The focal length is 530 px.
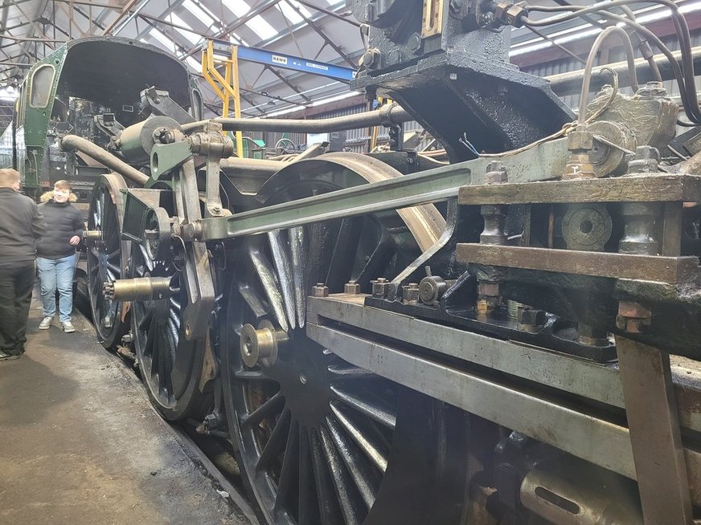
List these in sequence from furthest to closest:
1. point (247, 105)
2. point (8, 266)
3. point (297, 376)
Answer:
point (247, 105), point (8, 266), point (297, 376)

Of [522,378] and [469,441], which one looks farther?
[469,441]

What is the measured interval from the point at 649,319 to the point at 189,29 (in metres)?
13.3

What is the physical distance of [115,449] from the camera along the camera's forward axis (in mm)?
2734

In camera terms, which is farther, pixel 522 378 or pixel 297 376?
pixel 297 376

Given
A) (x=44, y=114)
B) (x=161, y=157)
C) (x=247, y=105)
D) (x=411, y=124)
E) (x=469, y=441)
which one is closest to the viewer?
(x=469, y=441)

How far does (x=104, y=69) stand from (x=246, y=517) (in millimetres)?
4920

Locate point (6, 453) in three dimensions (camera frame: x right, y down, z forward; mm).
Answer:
(-1721, 956, 2656)

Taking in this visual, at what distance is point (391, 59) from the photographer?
1.40 metres

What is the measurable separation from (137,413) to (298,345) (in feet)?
5.85

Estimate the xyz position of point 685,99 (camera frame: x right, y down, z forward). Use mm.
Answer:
(823, -402, 1304)

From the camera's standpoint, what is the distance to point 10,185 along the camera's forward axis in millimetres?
4207

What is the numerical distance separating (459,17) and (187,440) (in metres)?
2.60

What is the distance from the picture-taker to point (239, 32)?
43.8ft

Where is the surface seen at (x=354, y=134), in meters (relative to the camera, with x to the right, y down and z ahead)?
(0.09, -3.09, 12.77)

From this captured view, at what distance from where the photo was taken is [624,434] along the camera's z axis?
784 mm

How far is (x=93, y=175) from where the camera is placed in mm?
5582

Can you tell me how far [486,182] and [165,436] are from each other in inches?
99.7

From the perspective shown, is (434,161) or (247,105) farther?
(247,105)

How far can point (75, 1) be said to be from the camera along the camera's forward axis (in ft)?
33.1

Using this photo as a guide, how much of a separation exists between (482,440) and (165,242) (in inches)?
63.2

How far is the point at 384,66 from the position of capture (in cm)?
142

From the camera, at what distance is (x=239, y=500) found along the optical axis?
239 cm
